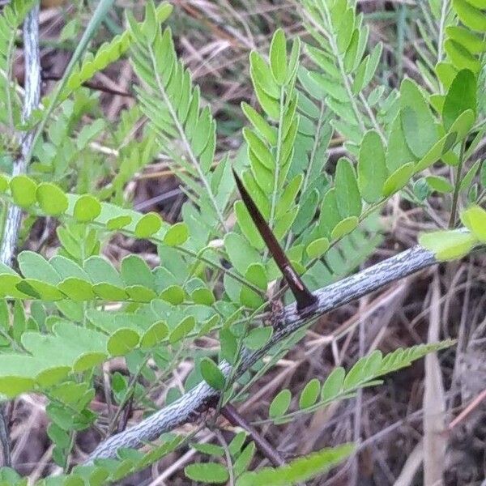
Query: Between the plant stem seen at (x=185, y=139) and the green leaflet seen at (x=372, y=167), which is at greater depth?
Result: plant stem
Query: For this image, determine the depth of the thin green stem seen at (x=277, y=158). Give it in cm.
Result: 31.2
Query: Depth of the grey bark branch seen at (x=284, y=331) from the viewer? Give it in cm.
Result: 32.4
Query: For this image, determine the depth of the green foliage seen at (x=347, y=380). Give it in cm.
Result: 35.9
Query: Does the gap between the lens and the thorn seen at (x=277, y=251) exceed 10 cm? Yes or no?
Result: yes
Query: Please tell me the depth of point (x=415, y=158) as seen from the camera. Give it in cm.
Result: 29.5
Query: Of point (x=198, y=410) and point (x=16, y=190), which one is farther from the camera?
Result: point (x=198, y=410)
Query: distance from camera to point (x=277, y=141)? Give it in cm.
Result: 31.4
